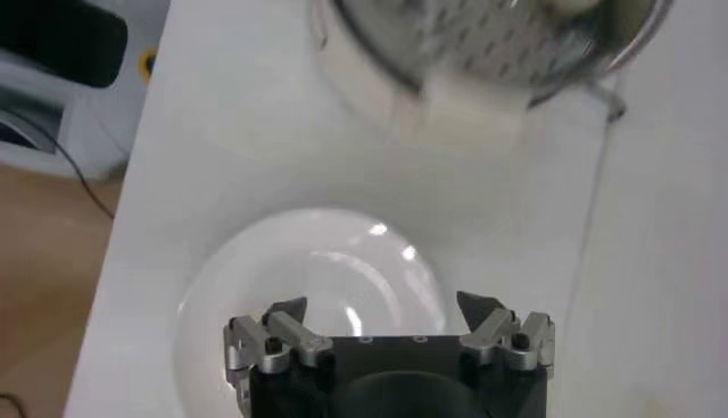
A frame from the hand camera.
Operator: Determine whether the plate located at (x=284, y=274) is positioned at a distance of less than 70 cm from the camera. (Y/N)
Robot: Y
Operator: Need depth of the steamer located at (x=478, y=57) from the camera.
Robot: Approximately 33.0 cm
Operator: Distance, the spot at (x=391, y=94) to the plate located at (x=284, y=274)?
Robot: Approximately 23.1 cm
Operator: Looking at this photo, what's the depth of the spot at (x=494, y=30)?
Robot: Approximately 33.3 cm
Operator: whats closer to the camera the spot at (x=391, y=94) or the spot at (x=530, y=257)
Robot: The spot at (x=391, y=94)
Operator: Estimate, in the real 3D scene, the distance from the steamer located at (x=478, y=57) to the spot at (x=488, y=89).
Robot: Approximately 7.2 cm
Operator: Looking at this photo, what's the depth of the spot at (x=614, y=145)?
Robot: Approximately 54.0 cm
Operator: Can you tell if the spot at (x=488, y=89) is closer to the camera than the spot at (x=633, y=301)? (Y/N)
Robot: Y
